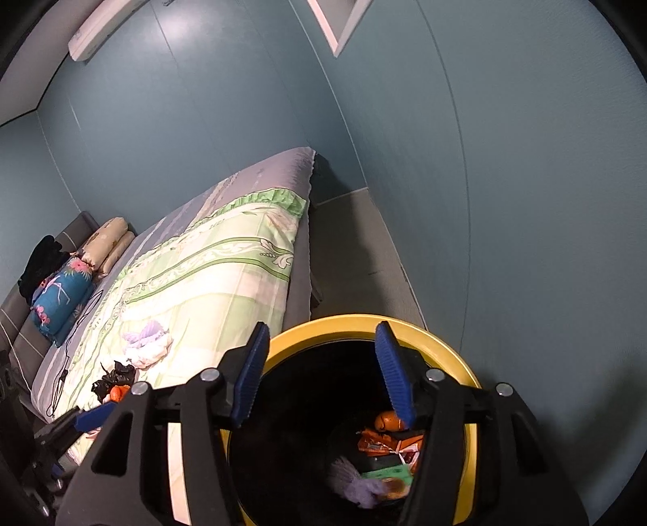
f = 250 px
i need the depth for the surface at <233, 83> 48.3 inches
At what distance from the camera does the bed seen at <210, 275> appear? 19.2 inches
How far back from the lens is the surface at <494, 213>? 6.7 inches
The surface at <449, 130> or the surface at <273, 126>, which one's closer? the surface at <449, 130>
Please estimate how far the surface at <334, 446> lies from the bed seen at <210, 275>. 16.1 inches
